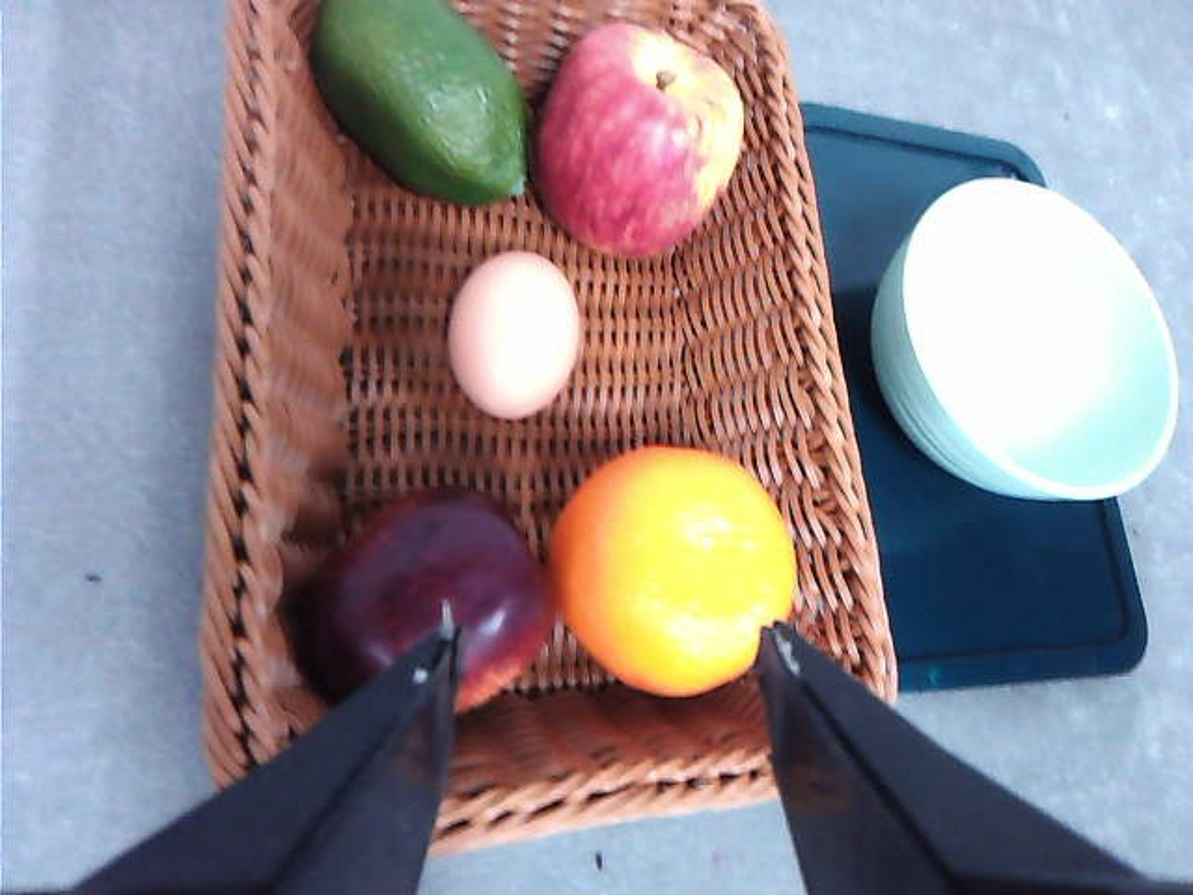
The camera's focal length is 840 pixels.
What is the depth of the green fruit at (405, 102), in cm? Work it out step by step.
Physical size ≈ 6.5 cm
Endpoints: (327, 102), (522, 102)
Size in the image = 522 - 327 = 195 px
Distance = focal length * physical size / size in the image = 840 * 6.5 / 195 = 28.0 cm
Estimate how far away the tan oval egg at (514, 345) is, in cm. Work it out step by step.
Physical size ≈ 5.6 cm
Endpoints: (514, 252), (514, 418)
Size in the image = 418 - 252 = 166 px
Distance = focal length * physical size / size in the image = 840 * 5.6 / 166 = 28.3 cm
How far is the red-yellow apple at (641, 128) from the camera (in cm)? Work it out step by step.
Physical size ≈ 7.5 cm
Endpoints: (585, 242), (683, 46)
Size in the image = sqrt((683 - 585)^2 + (242 - 46)^2) = 219 px
Distance = focal length * physical size / size in the image = 840 * 7.5 / 219 = 28.8 cm
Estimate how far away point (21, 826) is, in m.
0.231
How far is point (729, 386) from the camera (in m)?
0.319
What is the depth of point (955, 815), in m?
0.078
